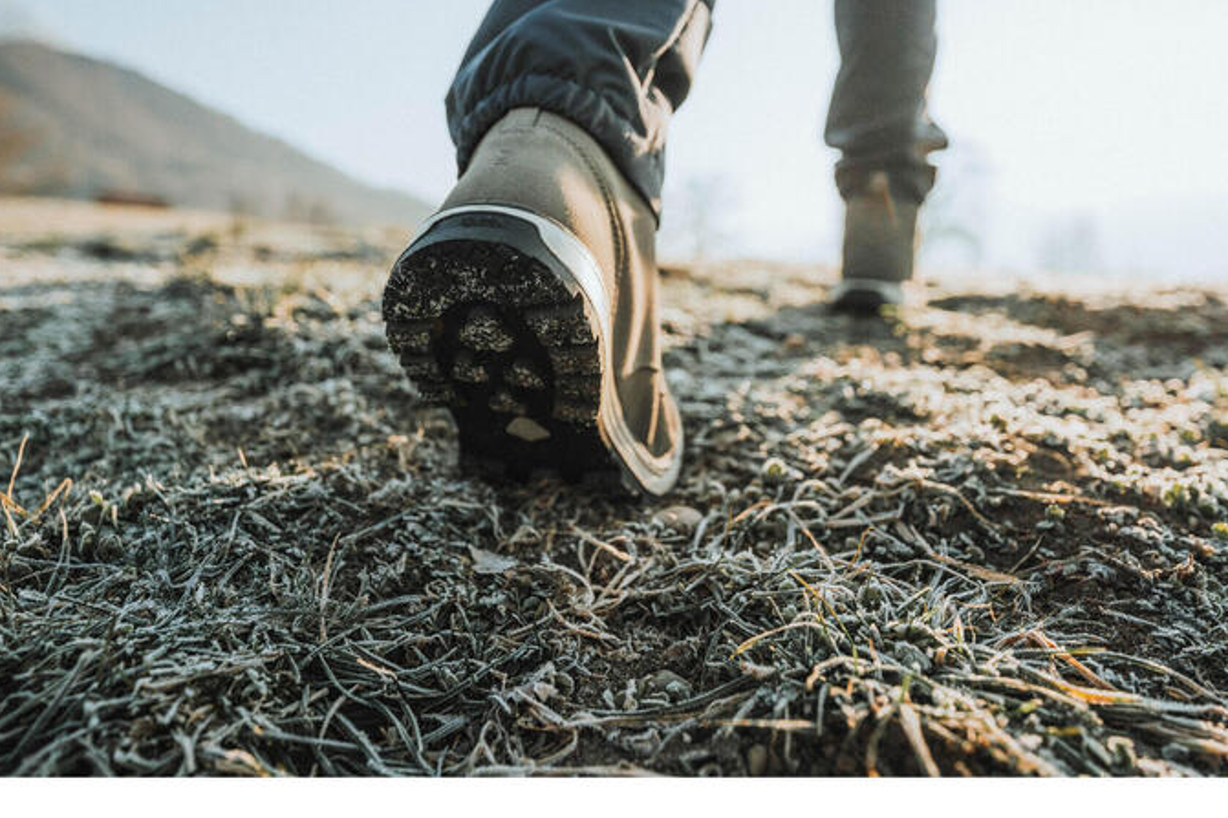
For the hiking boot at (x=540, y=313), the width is 4.9 inches.
